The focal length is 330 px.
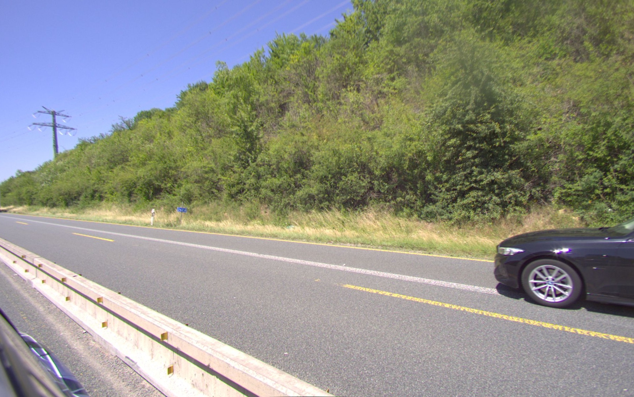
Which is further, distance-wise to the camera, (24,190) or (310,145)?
(24,190)

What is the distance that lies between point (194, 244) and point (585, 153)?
12.7 m

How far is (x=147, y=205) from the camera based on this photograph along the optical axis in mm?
27977

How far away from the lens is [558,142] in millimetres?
10440

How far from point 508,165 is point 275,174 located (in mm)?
11661

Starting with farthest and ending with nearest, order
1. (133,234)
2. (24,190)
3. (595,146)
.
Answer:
(24,190)
(133,234)
(595,146)

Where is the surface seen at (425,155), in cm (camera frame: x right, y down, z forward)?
(445, -158, 1289)

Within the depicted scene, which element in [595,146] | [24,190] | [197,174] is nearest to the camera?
[595,146]

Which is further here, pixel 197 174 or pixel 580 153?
pixel 197 174

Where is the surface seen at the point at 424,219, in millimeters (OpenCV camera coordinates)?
(4248, 819, 12404)

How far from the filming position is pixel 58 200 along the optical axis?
4802cm

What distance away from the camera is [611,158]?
30.8 ft

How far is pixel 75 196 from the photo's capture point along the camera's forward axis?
4054 centimetres

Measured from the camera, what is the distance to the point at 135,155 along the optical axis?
31.8 meters

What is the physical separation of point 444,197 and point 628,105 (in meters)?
5.40

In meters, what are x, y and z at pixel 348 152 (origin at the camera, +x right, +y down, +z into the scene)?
(1.63, -1.98, 14.84)

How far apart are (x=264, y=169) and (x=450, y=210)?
11.5m

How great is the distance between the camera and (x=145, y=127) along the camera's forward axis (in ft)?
152

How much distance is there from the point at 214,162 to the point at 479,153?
18556 millimetres

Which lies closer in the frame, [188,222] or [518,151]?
[518,151]

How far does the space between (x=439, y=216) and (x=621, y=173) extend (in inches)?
198

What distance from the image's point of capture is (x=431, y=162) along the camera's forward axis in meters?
12.3

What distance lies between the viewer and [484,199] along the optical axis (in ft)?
35.5
